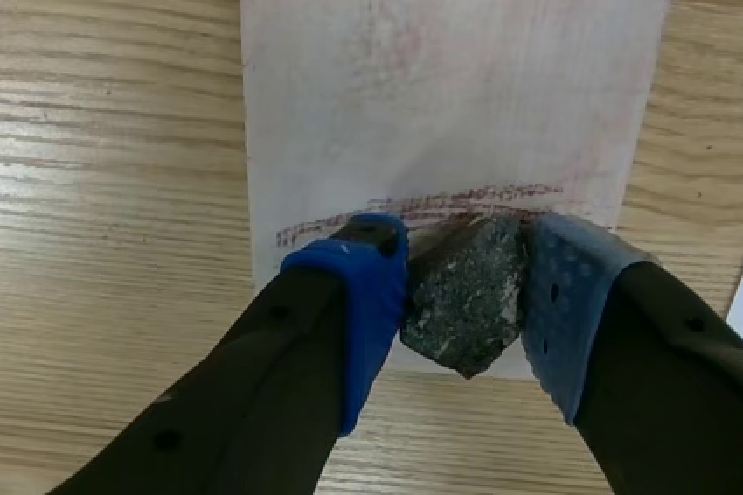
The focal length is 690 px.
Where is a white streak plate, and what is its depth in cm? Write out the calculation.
Position in the image: (434, 65)
Opposite edges: (242, 44), (659, 44)
Span in the image = 659 − 242 = 417 px
Physical span ≈ 6.1 cm
Depth = focal length × physical span ÷ span in the image = 690 × 6.1 ÷ 417 = 10.1 cm
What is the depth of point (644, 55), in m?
0.10
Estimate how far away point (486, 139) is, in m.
0.11
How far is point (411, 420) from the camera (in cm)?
15.2
